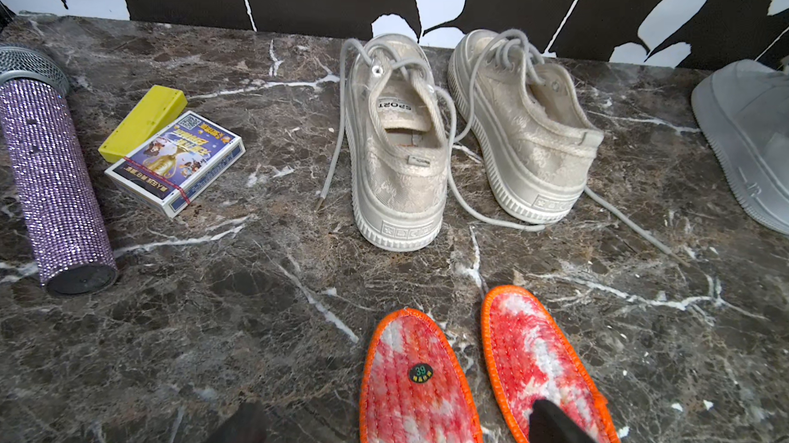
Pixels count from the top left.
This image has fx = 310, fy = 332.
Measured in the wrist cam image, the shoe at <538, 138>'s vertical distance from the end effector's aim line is 41 mm up.
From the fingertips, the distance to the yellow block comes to 341 mm.
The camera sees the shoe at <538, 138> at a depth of 265 mm.
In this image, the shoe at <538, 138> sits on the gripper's right.
